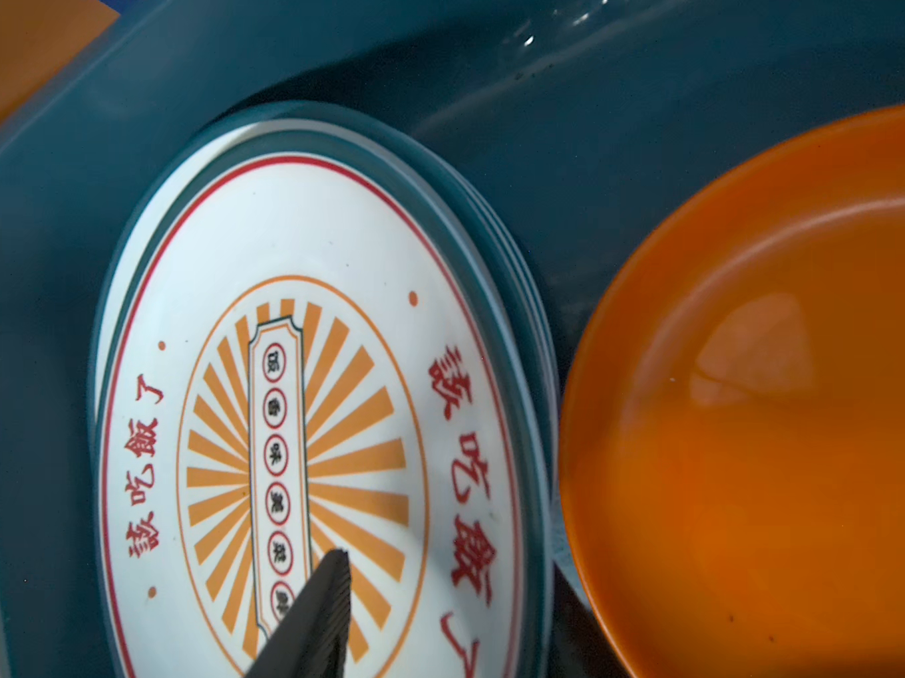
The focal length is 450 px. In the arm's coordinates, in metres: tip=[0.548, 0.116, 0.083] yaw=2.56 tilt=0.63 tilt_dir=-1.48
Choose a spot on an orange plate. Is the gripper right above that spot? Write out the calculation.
Orange plate: pixel (848, 450)
Where the gripper would land: (439, 560)
Error right in the picture ≈ 0.087 m
Error up in the picture ≈ 0.021 m
Picture right, in the arm's axes = (cos(yaw), sin(yaw)) = (cos(2.56), sin(2.56)) = (-0.836, 0.549)
Picture up, in the arm's axes = (-sin(yaw), cos(yaw)) = (-0.549, -0.836)
Move = error right * picture right + error up * picture up = 0.087 * (-0.836, 0.549) + 0.021 * (-0.549, -0.836) = (-0.084, 0.030) m
Target = tip + move = (0.548, 0.116) + (-0.084, 0.030) = (0.464, 0.146) m
Distance to move = sqrt((-0.084)^2 + 0.030^2) = 0.089 m
Lined up (within 0.02 m)? 0.089 >= 0.02, so no
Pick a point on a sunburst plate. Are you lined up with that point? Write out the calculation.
Sunburst plate: pixel (293, 381)
Where the gripper would land: (439, 560)
Error right in the picture ≈ -0.053 m
Error up in the picture ≈ 0.033 m
Picture right, in the arm's axes = (cos(yaw), sin(yaw)) = (cos(2.56), sin(2.56)) = (-0.836, 0.549)
Picture up, in the arm's axes = (-sin(yaw), cos(yaw)) = (-0.549, -0.836)
Move = error right * picture right + error up * picture up = -0.053 * (-0.836, 0.549) + 0.033 * (-0.549, -0.836) = (0.026, -0.057) m
Target = tip + move = (0.548, 0.116) + (0.026, -0.057) = (0.574, 0.059) m
Distance to move = sqrt(0.026^2 + (-0.057)^2) = 0.063 m
Lined up (within 0.02 m)? 0.063 >= 0.02, so no
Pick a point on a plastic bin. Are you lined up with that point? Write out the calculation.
Plastic bin: pixel (38, 275)
Where the gripper would land: (439, 560)
Error right in the picture ≈ -0.171 m
Error up in the picture ≈ 0.067 m
Picture right, in the arm's axes = (cos(yaw), sin(yaw)) = (cos(2.56), sin(2.56)) = (-0.836, 0.549)
Picture up, in the arm's axes = (-sin(yaw), cos(yaw)) = (-0.549, -0.836)
Move = error right * picture right + error up * picture up = -0.171 * (-0.836, 0.549) + 0.067 * (-0.549, -0.836) = (0.106, -0.150) m
Target = tip + move = (0.548, 0.116) + (0.106, -0.150) = (0.654, -0.034) m
Distance to move = sqrt(0.106^2 + (-0.150)^2) = 0.184 m
Lined up (within 0.02 m)? 0.184 >= 0.02, so no
